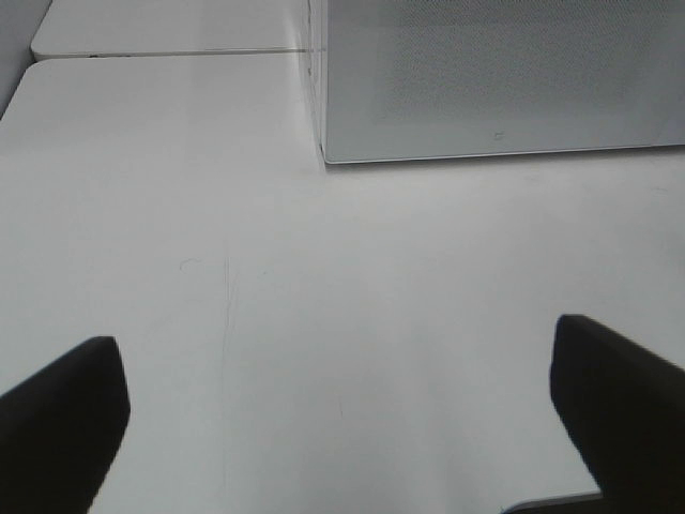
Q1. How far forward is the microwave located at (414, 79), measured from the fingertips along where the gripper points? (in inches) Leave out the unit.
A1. 15

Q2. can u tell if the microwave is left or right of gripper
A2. right

